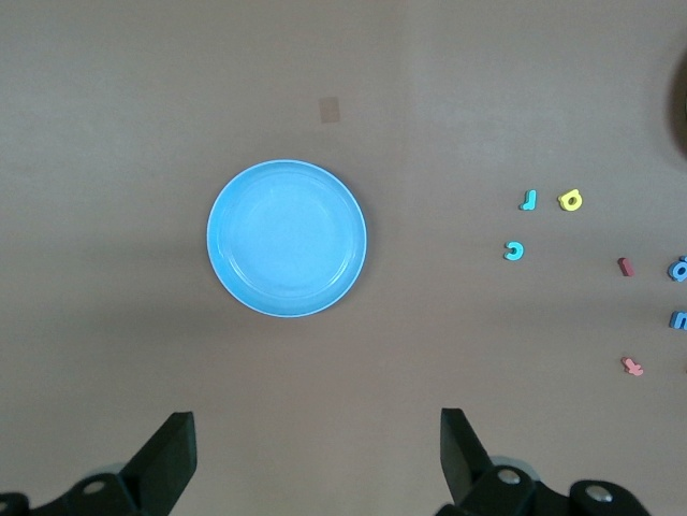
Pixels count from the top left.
The span of the blue plate from edge to edge is 19.9 centimetres.
From the lens, the blue plate is about 53.7 centimetres away.
